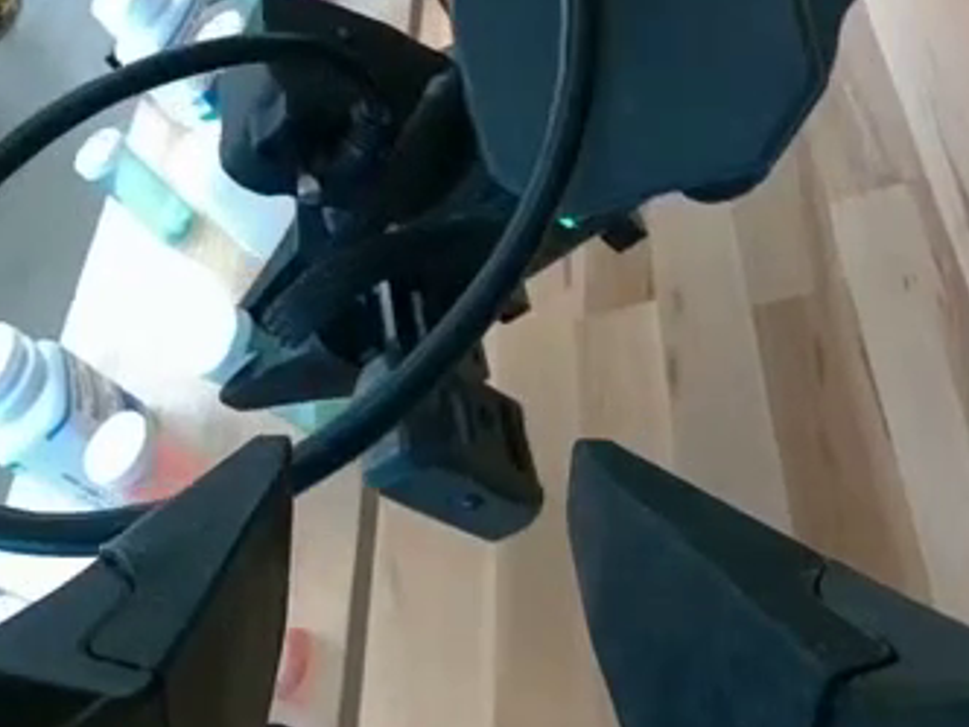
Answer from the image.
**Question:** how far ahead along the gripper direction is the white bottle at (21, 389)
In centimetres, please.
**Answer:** 21.7 centimetres

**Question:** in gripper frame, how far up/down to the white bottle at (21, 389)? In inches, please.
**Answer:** down by 3.4 inches

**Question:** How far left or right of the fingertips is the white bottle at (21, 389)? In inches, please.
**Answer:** left by 5.3 inches

